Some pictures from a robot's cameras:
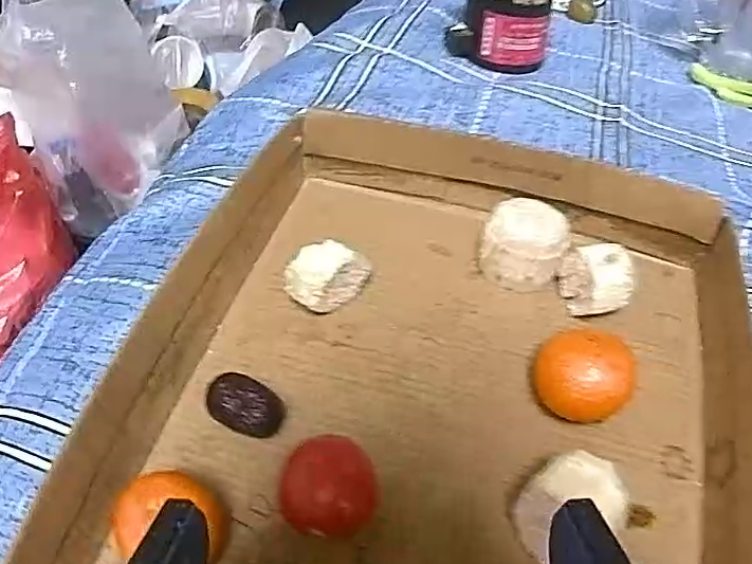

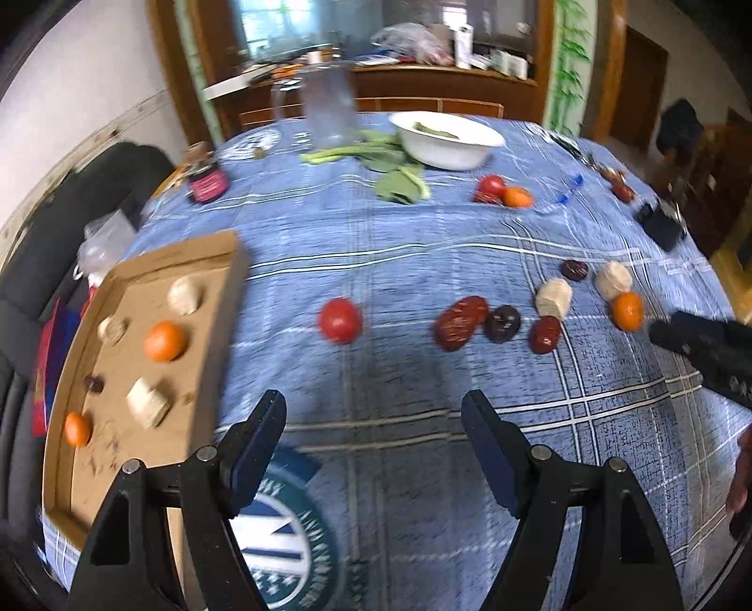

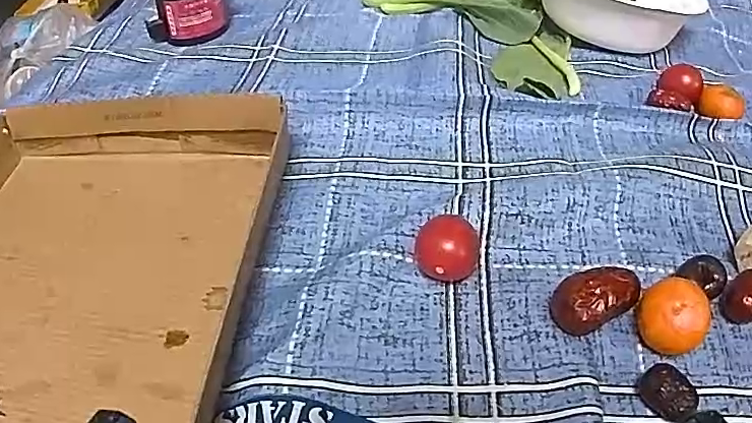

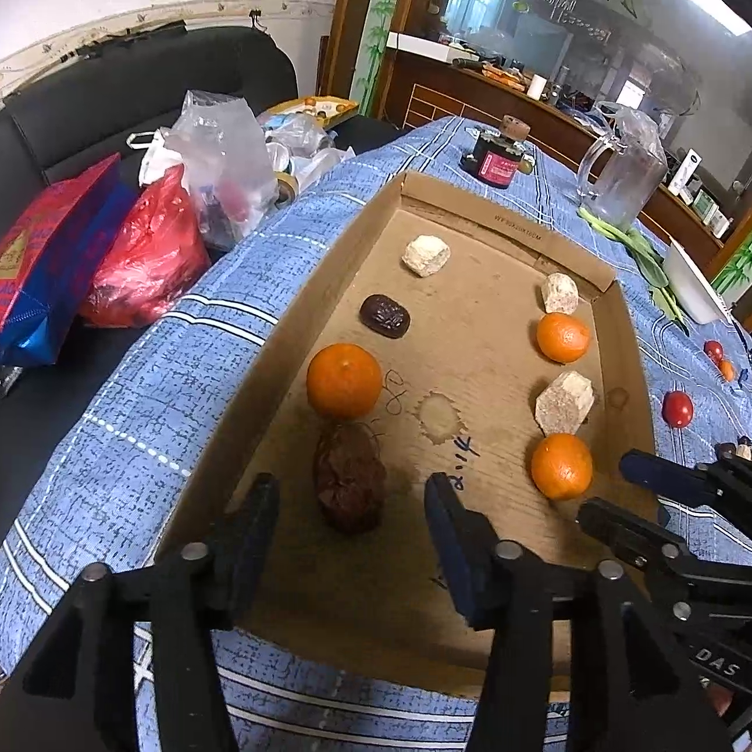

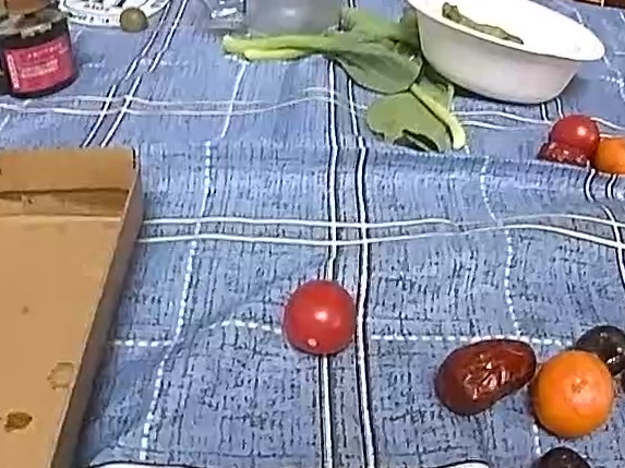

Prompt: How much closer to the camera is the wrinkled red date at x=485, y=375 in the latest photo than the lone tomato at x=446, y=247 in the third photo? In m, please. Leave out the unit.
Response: 0.038

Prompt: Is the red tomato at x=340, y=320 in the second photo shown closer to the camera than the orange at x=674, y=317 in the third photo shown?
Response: yes

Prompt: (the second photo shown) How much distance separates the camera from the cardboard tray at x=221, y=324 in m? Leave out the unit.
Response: 0.191

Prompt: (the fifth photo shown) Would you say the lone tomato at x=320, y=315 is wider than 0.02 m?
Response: yes

